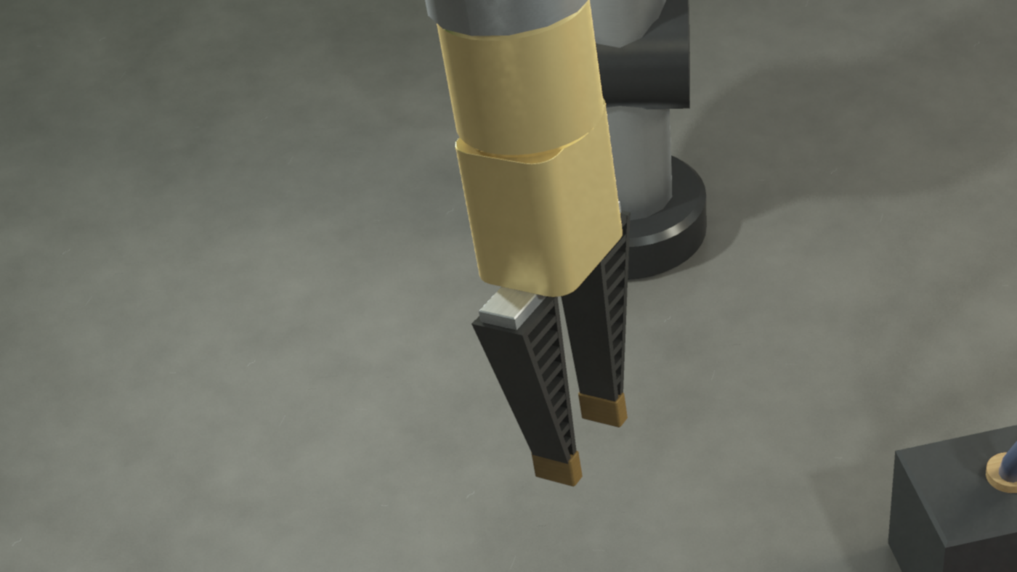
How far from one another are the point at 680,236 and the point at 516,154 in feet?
1.780

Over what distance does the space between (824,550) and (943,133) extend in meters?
0.398

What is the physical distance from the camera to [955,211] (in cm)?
126.8

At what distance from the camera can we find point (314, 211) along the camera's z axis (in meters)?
1.323

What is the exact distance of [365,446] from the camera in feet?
3.759

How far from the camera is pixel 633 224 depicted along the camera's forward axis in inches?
48.39

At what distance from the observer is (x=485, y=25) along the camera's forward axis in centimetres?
66.5

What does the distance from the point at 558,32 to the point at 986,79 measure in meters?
0.779

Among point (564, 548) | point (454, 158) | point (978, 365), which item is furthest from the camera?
point (454, 158)

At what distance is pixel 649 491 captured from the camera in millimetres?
1099

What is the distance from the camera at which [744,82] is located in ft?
4.588

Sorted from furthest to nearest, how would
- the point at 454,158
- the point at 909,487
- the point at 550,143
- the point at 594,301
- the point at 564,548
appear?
the point at 454,158
the point at 564,548
the point at 909,487
the point at 594,301
the point at 550,143

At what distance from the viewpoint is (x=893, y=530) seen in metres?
1.037

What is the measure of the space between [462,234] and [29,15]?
1.575 feet

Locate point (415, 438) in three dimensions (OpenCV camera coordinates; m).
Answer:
(-0.056, 0.092, 1.147)

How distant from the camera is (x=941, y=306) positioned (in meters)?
1.198

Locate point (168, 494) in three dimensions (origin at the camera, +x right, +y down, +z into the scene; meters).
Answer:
(-0.202, 0.124, 1.128)

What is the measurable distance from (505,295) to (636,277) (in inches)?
20.03

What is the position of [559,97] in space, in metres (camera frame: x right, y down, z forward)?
(0.019, -0.068, 0.686)

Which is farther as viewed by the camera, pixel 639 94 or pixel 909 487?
pixel 639 94

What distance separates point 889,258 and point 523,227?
0.576 metres

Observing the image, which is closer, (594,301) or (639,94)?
(594,301)
